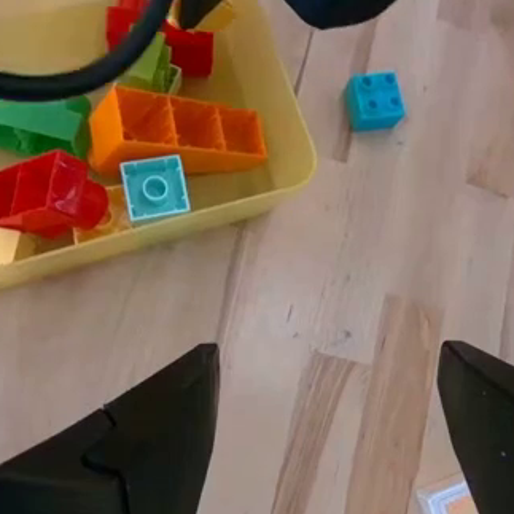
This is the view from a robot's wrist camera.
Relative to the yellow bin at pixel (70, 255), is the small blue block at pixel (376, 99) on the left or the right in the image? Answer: Right
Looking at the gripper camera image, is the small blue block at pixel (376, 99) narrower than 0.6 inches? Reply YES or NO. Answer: NO
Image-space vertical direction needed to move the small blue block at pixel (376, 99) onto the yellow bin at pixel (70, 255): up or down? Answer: Down
